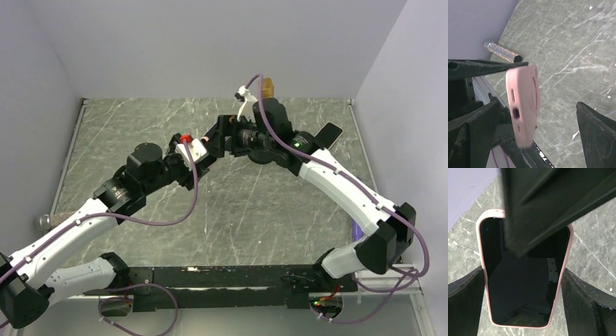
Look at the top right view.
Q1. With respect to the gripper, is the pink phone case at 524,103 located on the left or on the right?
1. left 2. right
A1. 1.

